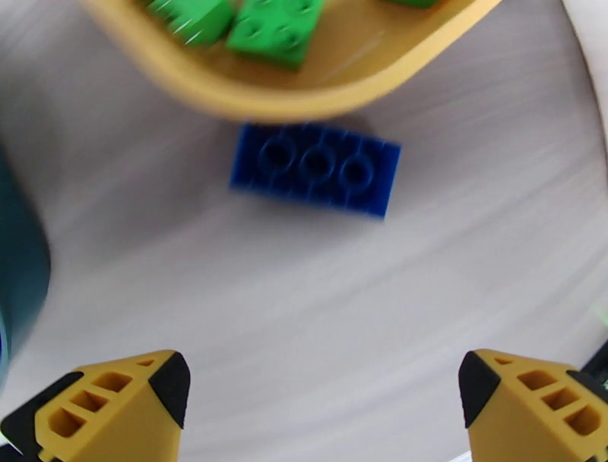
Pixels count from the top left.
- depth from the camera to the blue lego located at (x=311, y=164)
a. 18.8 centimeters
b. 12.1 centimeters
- b
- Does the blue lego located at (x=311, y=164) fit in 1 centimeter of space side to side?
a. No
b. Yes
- a
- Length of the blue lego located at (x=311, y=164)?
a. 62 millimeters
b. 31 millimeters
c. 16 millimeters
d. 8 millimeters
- a
